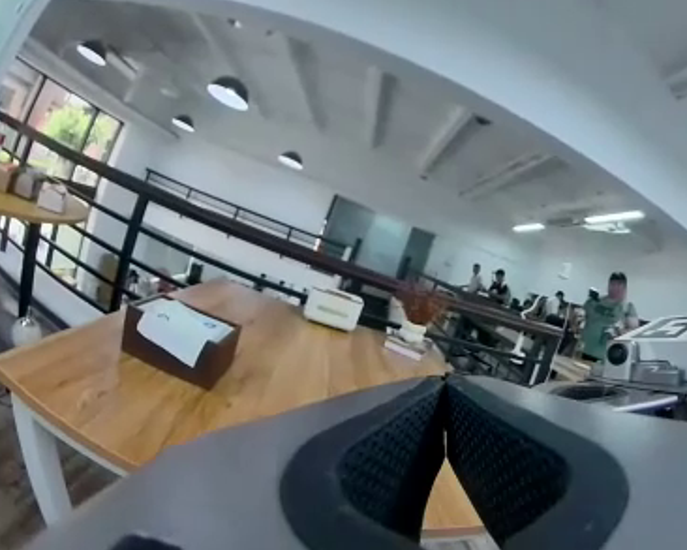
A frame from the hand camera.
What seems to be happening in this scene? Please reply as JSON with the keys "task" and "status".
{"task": "unclear, perhaps handling items on a wooden table with a gripper", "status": "nothing held in the gripper"}
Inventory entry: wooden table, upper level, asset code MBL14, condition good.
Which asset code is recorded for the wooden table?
The wooden table's asset code is MBL14.
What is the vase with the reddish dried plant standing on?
A small stack of what look like books
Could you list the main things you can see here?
Wooden table, dark box with white paper, white box-like item, vase with dried plant, black railing, hanging lamps, people, gripper
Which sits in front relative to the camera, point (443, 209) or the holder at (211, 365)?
the holder at (211, 365)
